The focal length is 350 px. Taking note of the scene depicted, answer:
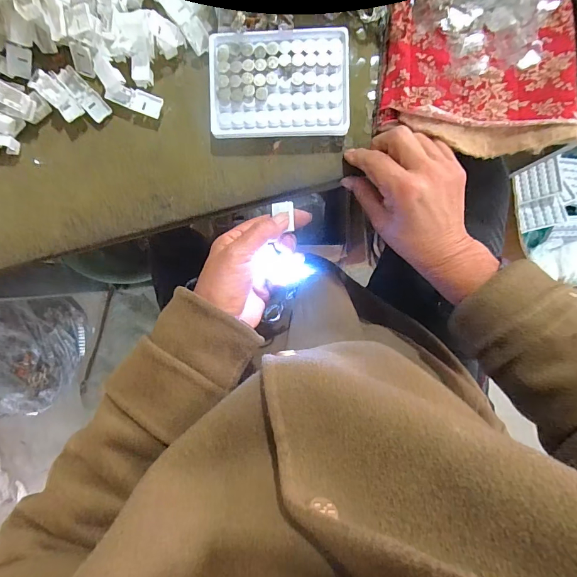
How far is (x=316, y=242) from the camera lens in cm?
75.2

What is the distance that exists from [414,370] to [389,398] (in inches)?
3.21

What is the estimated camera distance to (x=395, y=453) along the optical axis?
0.565 ft

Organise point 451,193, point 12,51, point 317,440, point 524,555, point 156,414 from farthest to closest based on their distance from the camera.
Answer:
1. point 12,51
2. point 451,193
3. point 156,414
4. point 317,440
5. point 524,555

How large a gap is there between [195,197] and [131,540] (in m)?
0.282

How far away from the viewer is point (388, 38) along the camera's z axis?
330 mm

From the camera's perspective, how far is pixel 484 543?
5.71 inches

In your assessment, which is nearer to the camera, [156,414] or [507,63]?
[156,414]

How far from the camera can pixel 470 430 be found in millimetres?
168

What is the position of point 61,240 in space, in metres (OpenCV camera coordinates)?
(-0.227, -0.048, 0.354)

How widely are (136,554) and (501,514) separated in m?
0.161

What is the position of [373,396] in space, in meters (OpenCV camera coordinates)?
(0.045, 0.058, 0.189)

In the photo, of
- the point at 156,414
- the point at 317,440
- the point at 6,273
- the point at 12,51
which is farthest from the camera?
the point at 6,273

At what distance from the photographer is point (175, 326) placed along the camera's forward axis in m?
0.278

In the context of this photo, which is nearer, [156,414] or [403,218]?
[156,414]

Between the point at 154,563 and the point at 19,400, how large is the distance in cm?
98.3

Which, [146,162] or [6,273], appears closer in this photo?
[146,162]

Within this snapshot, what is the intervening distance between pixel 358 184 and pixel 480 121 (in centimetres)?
12.1

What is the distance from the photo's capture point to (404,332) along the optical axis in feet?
1.366

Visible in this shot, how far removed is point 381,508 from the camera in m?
0.166

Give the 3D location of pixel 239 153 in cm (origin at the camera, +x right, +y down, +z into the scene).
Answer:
(-4.9, -13.3, 34.8)

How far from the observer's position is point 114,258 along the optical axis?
863 mm

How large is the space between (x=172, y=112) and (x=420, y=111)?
0.775 feet
